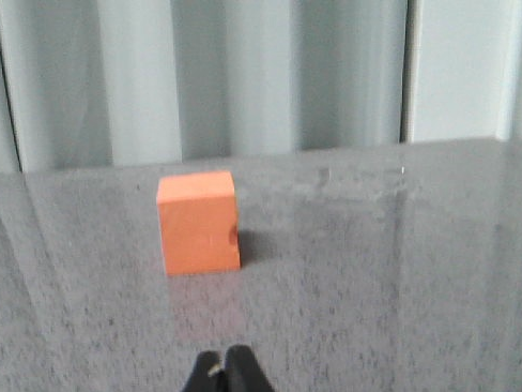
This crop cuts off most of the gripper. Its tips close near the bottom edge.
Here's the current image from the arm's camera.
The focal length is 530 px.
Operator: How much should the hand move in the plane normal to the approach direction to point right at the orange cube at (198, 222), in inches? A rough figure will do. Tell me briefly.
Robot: Move 1 in left and 2 in down.
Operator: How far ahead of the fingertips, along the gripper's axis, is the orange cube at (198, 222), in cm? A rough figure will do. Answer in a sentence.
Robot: The gripper's remaining advance to be level with the orange cube at (198, 222) is 28 cm.
